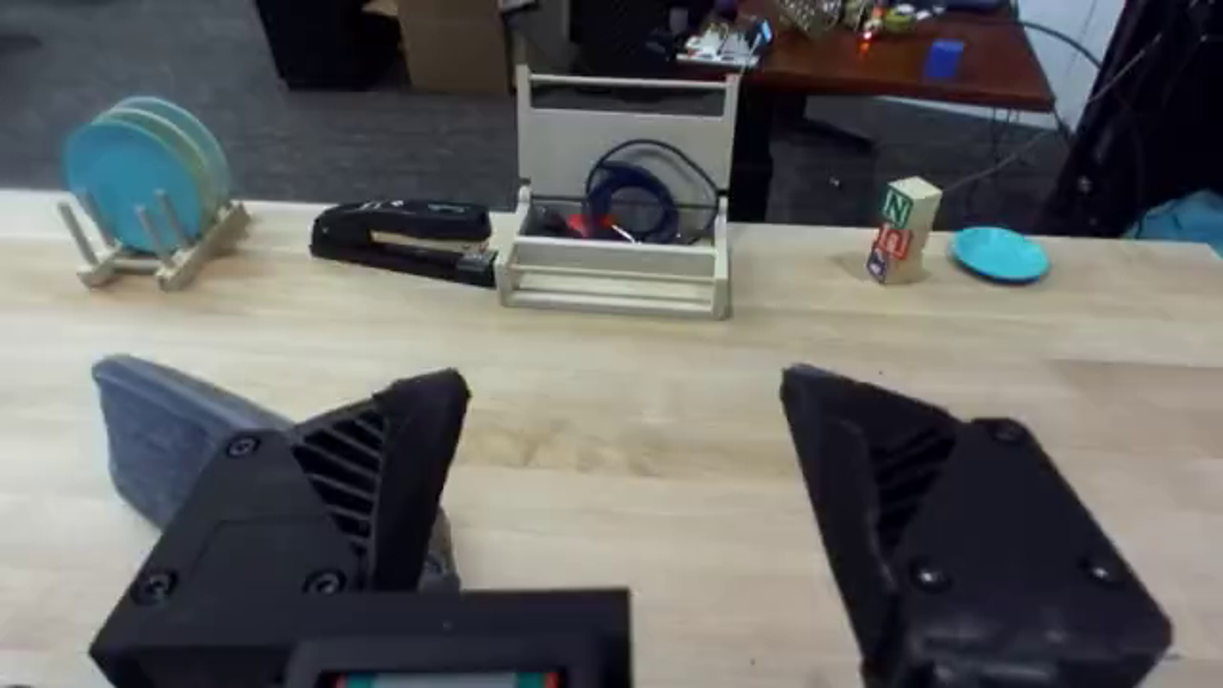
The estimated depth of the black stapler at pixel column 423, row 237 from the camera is 58.7 centimetres.
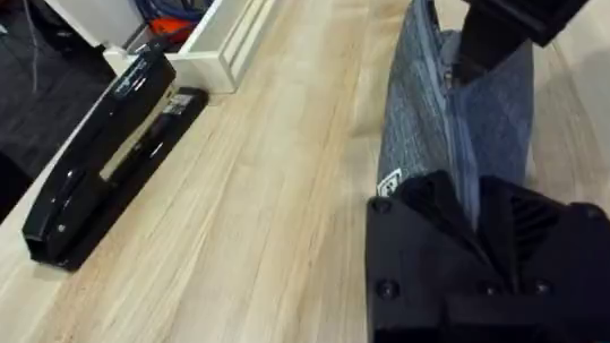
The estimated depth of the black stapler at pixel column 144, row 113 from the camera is 33.1 centimetres.
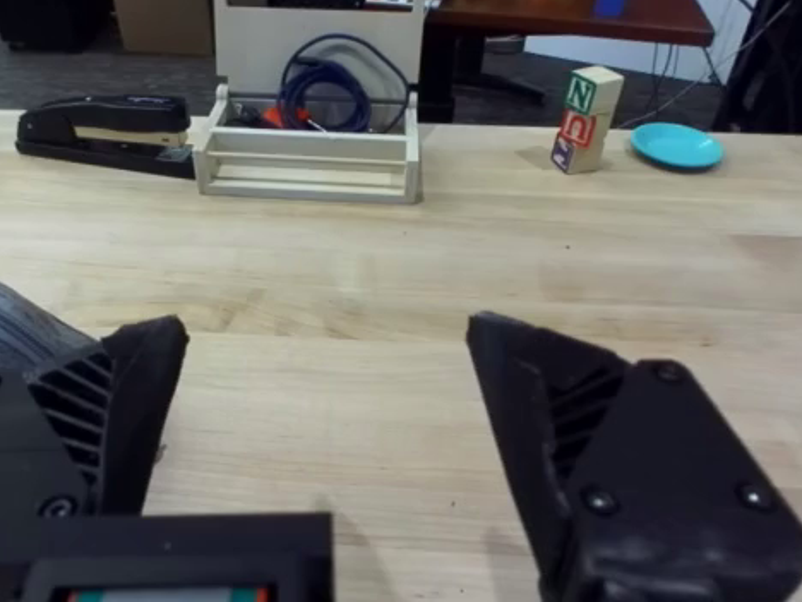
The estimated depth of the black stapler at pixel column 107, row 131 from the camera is 55.7 centimetres.
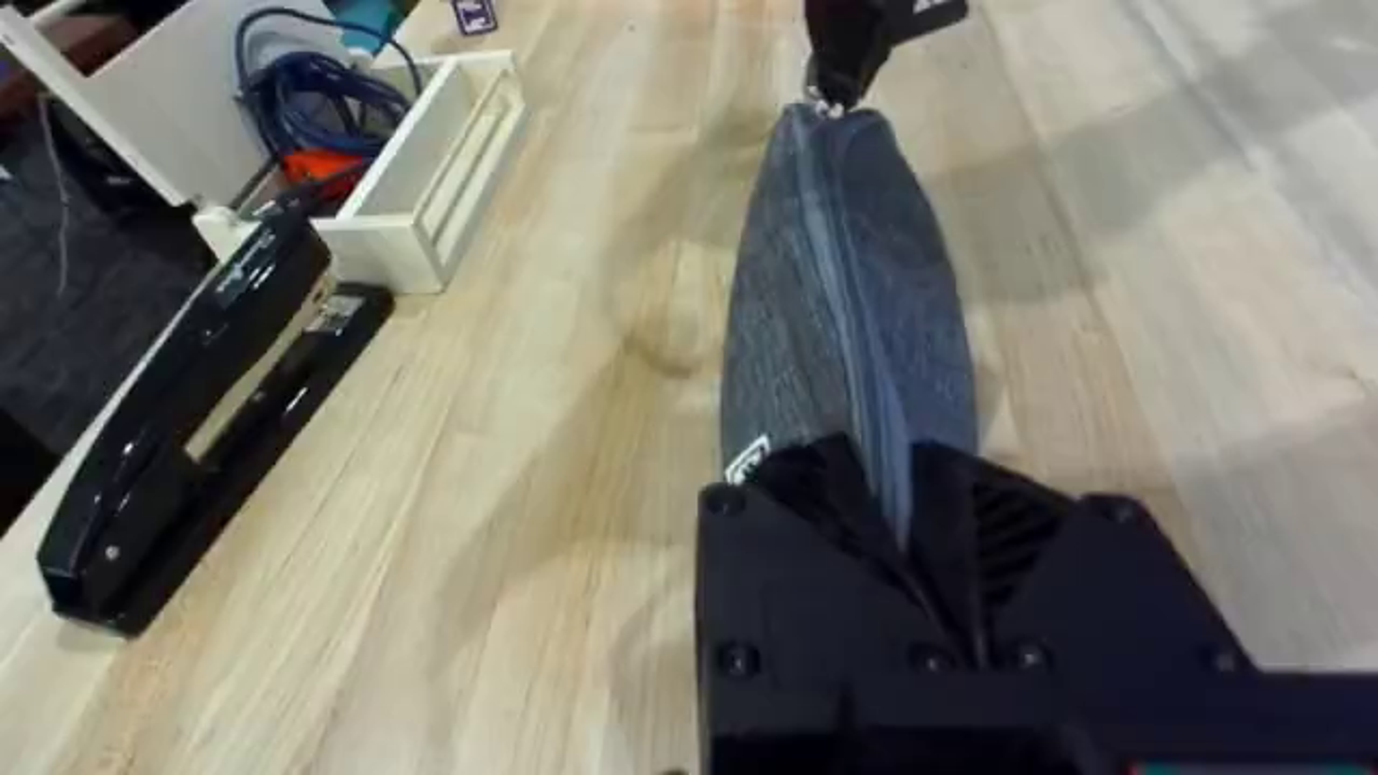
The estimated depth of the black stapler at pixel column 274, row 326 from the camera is 33.0 centimetres.
